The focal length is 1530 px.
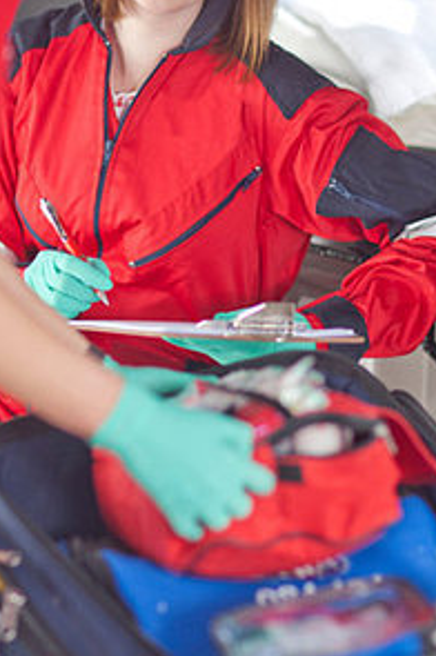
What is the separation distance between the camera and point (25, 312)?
4.38 ft

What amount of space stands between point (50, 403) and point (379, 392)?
0.57m

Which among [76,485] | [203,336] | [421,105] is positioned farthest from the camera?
[421,105]

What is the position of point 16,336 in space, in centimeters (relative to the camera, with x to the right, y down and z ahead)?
(-17, 1, 131)

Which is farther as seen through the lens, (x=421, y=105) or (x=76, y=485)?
(x=421, y=105)

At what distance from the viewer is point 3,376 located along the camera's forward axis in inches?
52.1

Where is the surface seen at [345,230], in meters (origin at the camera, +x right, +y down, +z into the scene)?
(0.21, -0.16, 2.52)

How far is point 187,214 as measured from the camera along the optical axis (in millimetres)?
2435

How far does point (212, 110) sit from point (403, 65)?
876 millimetres

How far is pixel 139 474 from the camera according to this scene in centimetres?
139

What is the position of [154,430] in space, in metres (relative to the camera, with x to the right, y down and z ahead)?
(-0.06, 0.09, 1.37)

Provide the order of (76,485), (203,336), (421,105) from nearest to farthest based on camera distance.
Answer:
1. (76,485)
2. (203,336)
3. (421,105)

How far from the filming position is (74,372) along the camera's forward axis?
52.7 inches

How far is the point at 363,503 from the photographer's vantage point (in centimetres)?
151

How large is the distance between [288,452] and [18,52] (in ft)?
4.21

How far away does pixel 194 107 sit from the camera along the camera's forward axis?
7.96 ft

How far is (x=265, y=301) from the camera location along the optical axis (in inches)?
101

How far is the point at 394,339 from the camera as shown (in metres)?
2.39

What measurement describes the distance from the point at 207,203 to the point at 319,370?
0.69m

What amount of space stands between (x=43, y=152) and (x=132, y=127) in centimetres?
17

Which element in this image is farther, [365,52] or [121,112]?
[365,52]

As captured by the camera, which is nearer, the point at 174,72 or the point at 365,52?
the point at 174,72

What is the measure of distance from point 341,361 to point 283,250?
2.47 ft
